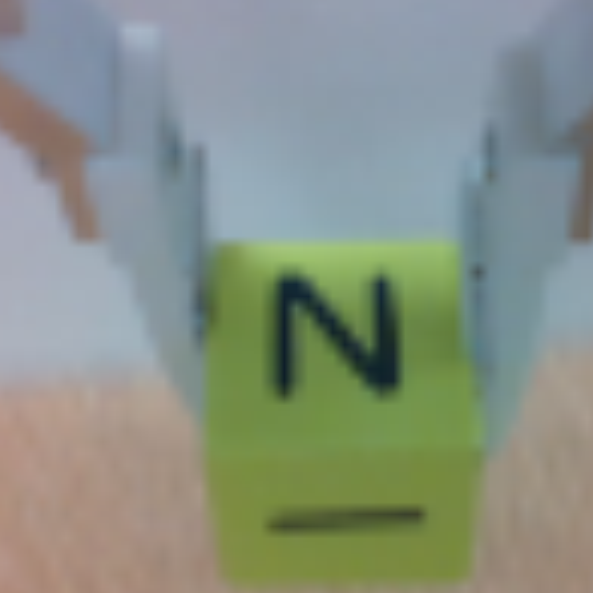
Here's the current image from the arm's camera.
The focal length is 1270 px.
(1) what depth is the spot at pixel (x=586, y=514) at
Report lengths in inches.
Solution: approximately 7.1 in
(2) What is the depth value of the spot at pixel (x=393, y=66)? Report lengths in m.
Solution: approximately 0.216 m
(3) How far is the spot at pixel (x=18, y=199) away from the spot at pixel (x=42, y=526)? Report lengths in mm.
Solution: approximately 56 mm
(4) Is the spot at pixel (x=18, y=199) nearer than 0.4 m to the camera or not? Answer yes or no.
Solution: yes
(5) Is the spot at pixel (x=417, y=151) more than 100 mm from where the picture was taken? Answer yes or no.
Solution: yes
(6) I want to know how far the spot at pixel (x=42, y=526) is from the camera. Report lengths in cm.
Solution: approximately 18.3 cm
